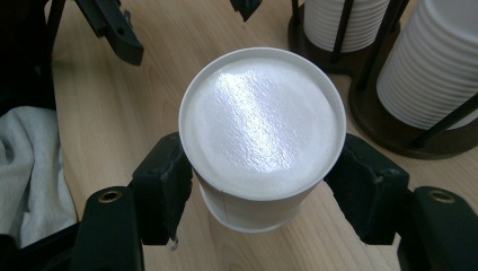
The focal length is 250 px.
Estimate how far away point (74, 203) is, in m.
0.23
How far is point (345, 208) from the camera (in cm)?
8.6
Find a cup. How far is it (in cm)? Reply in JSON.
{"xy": [263, 112], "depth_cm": 8.7}
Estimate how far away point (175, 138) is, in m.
0.09
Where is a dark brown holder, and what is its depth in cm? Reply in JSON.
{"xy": [436, 143], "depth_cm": 18.4}
